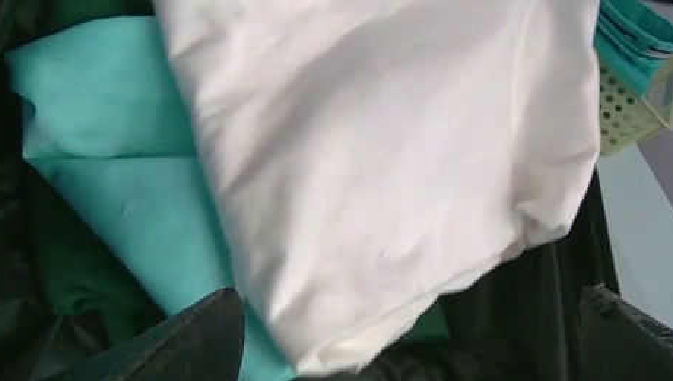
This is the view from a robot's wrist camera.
Say how far the point at [520, 286] is from the point at [29, 311]. Measure in inches. Format: JSON
Answer:
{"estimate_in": 10.5}
Range to the point at [286, 73] in inches? Format: JSON
Answer:
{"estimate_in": 12.7}
quick q: the point at [669, 317] under 20 inches from the cam? Format: JSON
Answer:
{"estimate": false}
Would you say the point at [489, 283] is behind the point at [29, 311], depth-wise, from the camera's view? Format: JSON
Answer:
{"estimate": true}
Tell me the distance from the viewpoint to the point at [126, 208]. Measure in inches. Format: JSON
Answer:
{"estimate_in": 11.2}
